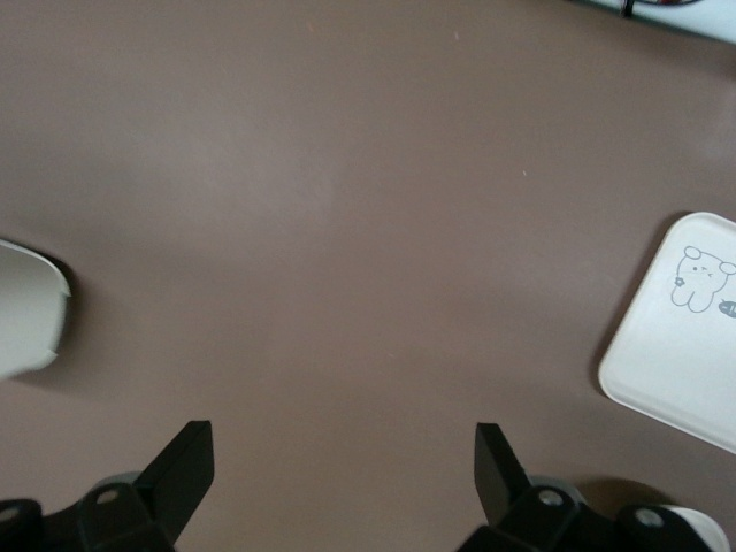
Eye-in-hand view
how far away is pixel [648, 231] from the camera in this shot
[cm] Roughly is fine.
The depth is 48 centimeters.
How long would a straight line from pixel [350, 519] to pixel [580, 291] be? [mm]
373 millimeters
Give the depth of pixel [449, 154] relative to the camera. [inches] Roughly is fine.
It's about 19 inches away.
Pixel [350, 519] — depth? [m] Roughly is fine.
Looks like 0.53 meters.
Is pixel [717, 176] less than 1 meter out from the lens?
yes
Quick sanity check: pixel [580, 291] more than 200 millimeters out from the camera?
yes
